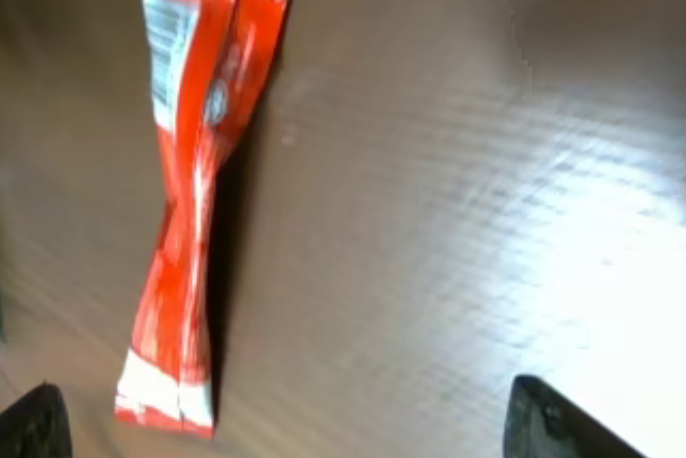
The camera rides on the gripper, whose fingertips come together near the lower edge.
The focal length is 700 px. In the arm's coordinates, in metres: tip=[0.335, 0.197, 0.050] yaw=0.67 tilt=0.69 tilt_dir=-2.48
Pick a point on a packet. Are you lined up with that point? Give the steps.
Packet: at (212, 1)
Where the gripper would land, going straight down: (479, 261)
Offset right in the picture ≈ -0.063 m
Offset up in the picture ≈ 0.046 m
Picture right, in the arm's axes = (cos(yaw), sin(yaw)) = (cos(0.67), sin(0.67)) = (0.784, 0.621)
Picture up, in the arm's axes = (-sin(yaw), cos(yaw)) = (-0.621, 0.784)
Move = offset right × picture right + offset up × picture up = -0.063 × (0.784, 0.621) + 0.046 × (-0.621, 0.784) = (-0.078, -0.003) m
Goal = tip + move = (0.335, 0.197) + (-0.078, -0.003) = (0.257, 0.194) m
Distance to move = √((-0.078)² + (-0.003)²) = 0.078 m
Lined up (within 0.02 m)? 0.078 ≥ 0.02, so no
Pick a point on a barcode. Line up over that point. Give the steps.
Barcode: at (169, 5)
Where the gripper would land, going straight down: (479, 261)
Offset right in the picture ≈ -0.071 m
Offset up in the picture ≈ 0.045 m
Picture right, in the arm's axes = (cos(yaw), sin(yaw)) = (cos(0.67), sin(0.67)) = (0.784, 0.621)
Picture up, in the arm's axes = (-sin(yaw), cos(yaw)) = (-0.621, 0.784)
Move = offset right × picture right + offset up × picture up = -0.071 × (0.784, 0.621) + 0.045 × (-0.621, 0.784) = (-0.084, -0.009) m
Goal = tip + move = (0.335, 0.197) + (-0.084, -0.009) = (0.251, 0.188) m
Distance to move = √((-0.084)² + (-0.009)²) = 0.084 m
Lined up to begin with (within 0.02 m)? 0.084 ≥ 0.02, so no
